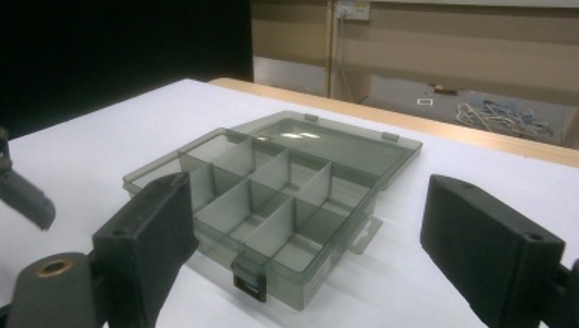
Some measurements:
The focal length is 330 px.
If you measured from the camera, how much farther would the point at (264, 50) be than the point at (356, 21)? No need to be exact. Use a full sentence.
The depth of the point at (264, 50) minus the depth of the point at (356, 21) comes out to 0.4m.

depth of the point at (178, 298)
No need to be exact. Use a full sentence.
The range from the camera to the point at (178, 298) is 0.2m.

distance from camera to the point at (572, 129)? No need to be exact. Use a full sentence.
The distance between the lens and the point at (572, 129) is 1.6m.

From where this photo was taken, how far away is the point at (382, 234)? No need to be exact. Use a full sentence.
The distance between the camera and the point at (382, 234) comes out to 0.3m.

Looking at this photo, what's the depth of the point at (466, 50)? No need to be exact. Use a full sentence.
The distance from the camera to the point at (466, 50) is 1.5m.

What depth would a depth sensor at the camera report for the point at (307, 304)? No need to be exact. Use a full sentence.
The image puts the point at (307, 304) at a depth of 0.2m.

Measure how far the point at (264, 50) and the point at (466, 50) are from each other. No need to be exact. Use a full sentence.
The point at (264, 50) and the point at (466, 50) sit about 1.1m from each other.

